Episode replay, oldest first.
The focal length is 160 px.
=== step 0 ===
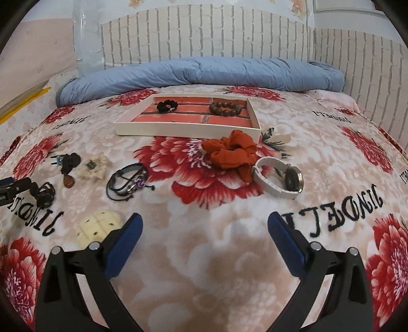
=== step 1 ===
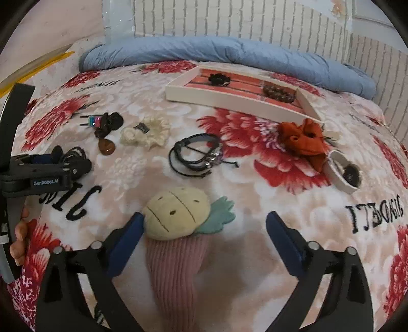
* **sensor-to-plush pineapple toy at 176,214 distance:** 4.4 inches
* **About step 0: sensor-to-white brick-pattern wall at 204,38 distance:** 34.8 inches
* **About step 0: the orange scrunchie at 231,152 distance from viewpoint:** 8.8 inches
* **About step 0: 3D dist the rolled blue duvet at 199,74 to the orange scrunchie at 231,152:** 26.3 inches
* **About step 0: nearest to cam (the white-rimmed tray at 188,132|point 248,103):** The white-rimmed tray at 188,132
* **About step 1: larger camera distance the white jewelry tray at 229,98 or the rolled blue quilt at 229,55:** The rolled blue quilt
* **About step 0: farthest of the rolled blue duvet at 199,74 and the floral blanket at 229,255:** The rolled blue duvet
